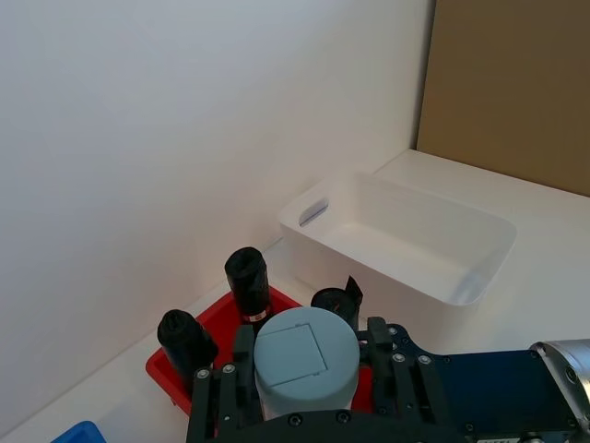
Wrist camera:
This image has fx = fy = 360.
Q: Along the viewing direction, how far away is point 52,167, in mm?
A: Around 361 millimeters.
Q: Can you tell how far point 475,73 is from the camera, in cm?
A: Around 77.4 centimeters.
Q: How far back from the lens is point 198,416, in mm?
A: Around 143 millimeters.
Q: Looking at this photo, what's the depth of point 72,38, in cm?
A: Around 33.6 centimeters.
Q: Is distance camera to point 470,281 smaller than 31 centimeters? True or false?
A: False.
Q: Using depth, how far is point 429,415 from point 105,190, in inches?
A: Around 15.5 inches.
